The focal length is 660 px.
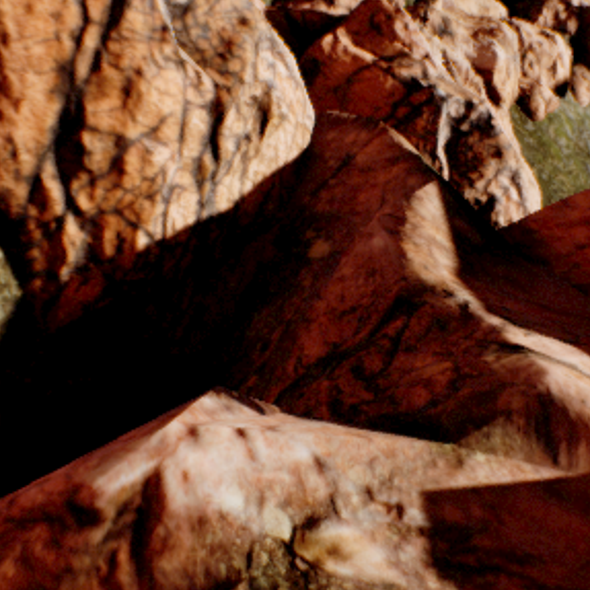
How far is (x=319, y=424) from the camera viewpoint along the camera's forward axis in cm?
1002

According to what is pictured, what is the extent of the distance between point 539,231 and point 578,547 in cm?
1451

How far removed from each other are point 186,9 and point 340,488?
1413 cm

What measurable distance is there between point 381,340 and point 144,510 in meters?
6.66

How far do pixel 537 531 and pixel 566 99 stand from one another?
4412 cm

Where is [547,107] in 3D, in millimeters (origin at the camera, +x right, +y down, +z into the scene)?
(17325, -12716, 42905)

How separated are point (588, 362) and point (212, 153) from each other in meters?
10.8

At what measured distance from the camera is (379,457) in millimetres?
9061

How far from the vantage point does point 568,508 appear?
9.25m

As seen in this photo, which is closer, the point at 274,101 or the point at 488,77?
the point at 274,101

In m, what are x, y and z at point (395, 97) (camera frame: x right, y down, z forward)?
(3.85, -7.26, 24.09)

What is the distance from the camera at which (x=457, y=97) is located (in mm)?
24363

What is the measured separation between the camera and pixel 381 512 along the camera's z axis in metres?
8.40

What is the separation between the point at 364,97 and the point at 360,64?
1.38 m

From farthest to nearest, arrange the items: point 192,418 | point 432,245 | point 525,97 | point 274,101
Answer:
1. point 525,97
2. point 274,101
3. point 432,245
4. point 192,418

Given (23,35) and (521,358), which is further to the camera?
(23,35)

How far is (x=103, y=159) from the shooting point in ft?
52.9

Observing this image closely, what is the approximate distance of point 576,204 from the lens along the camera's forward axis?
21077 millimetres

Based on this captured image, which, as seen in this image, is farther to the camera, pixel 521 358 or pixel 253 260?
pixel 253 260

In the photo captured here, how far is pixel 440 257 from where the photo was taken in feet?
49.6

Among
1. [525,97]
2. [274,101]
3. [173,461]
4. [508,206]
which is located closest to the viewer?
[173,461]

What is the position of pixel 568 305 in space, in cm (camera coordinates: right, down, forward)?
(710, 26, 1613)

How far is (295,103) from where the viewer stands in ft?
65.7
